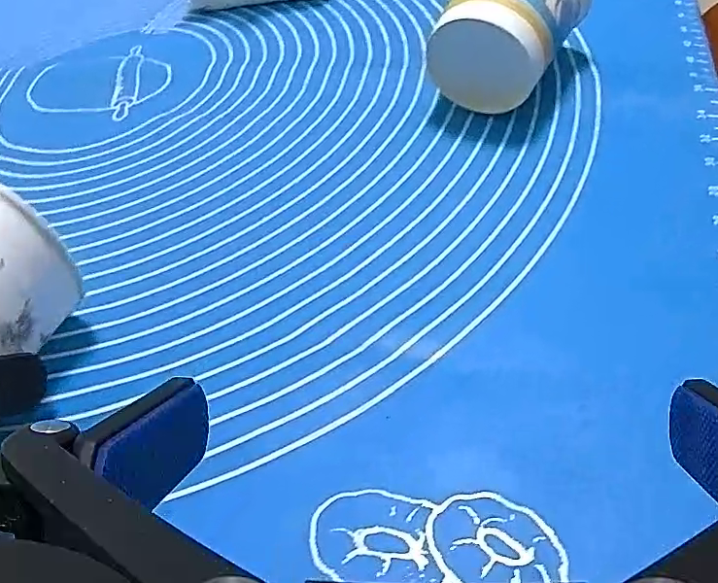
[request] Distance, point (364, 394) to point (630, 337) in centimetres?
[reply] 8.6
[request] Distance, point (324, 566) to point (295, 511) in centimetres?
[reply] 1.9
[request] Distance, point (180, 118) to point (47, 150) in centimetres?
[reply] 7.2
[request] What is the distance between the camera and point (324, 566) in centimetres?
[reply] 18.2
